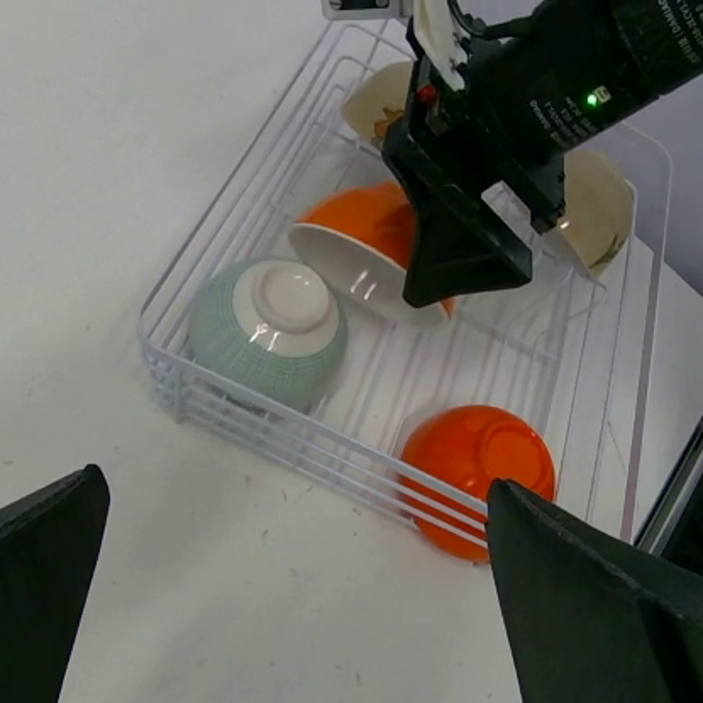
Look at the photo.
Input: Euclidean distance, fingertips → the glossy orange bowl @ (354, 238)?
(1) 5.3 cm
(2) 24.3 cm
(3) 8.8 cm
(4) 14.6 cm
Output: (2) 24.3 cm
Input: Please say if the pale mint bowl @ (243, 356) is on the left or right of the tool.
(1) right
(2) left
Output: (2) left
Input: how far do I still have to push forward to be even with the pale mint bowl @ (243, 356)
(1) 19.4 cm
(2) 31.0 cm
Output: (1) 19.4 cm
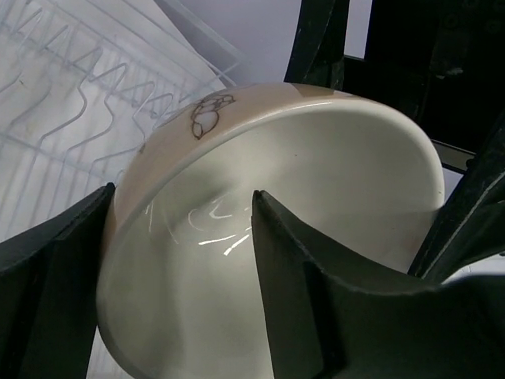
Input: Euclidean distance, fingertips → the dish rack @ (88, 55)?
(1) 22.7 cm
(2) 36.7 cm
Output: (2) 36.7 cm
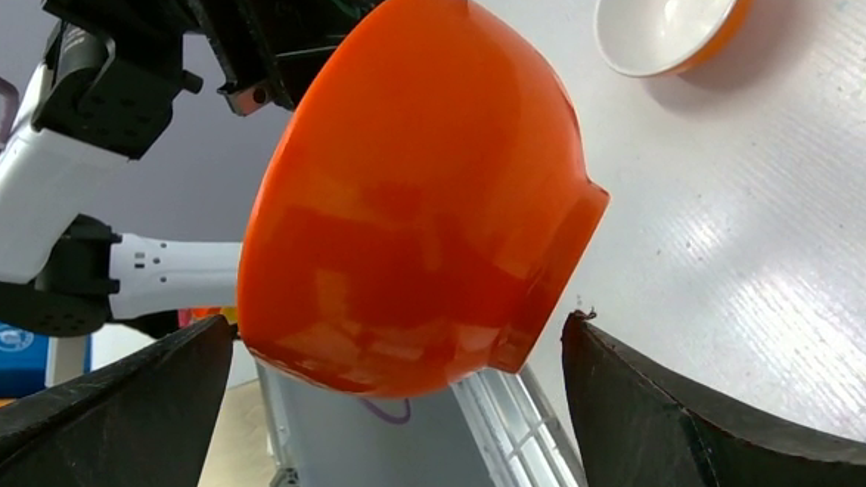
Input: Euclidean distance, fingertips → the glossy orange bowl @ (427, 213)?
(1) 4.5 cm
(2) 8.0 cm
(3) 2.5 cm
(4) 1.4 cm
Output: (1) 4.5 cm
